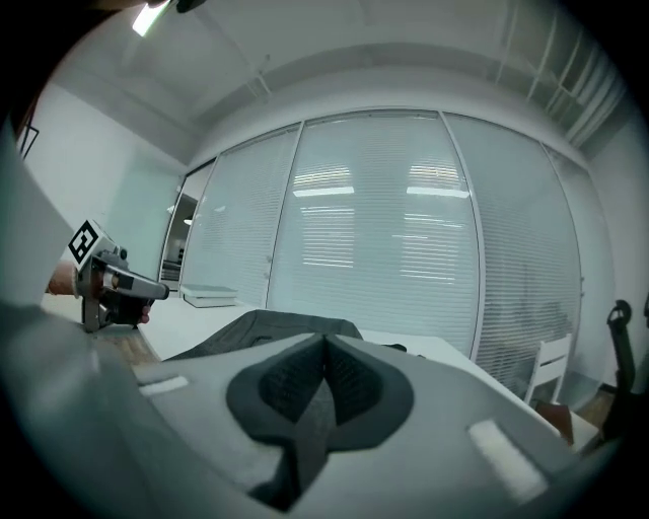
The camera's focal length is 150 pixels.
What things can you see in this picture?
Gripper fingers, white table, dark fabric item, handheld device, glass partition with blinds, white chair
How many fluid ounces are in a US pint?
There are 16 US fluid ounces in a US pint.
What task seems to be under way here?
Someone appears to be using handheld grippers to handle the dark fabric item on the table.
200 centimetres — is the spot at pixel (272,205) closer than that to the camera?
yes
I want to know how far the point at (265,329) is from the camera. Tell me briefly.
Depth: 34.5 centimetres.
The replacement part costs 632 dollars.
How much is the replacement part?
632 dollars
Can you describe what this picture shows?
A fisheye view of an office-like room shows dark gripper fingers in front of a white table with a dark fabric item on it, and glass panels with blinds behind.
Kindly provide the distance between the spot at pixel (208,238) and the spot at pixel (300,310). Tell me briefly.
About 103.5 centimetres, straight-line.
